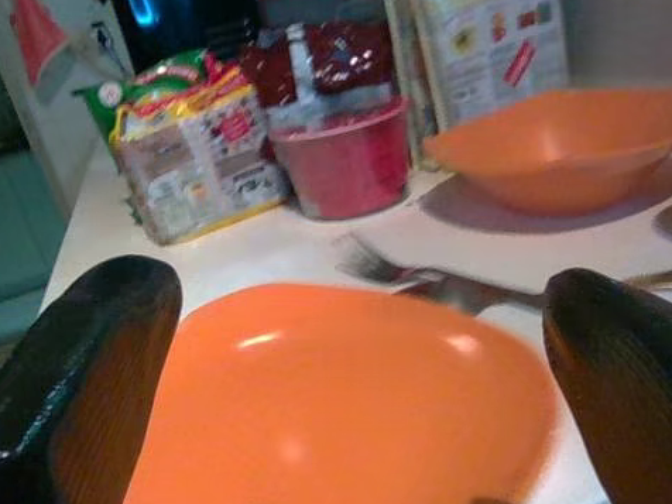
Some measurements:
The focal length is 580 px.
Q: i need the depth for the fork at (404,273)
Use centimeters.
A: roughly 37 cm
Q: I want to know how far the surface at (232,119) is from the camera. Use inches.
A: roughly 21 in
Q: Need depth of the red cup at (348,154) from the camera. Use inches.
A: roughly 18 in
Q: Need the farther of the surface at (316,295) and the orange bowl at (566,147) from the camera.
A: the orange bowl at (566,147)
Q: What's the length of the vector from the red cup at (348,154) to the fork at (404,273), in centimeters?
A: roughly 14 cm
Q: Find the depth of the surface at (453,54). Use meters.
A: roughly 0.49 m
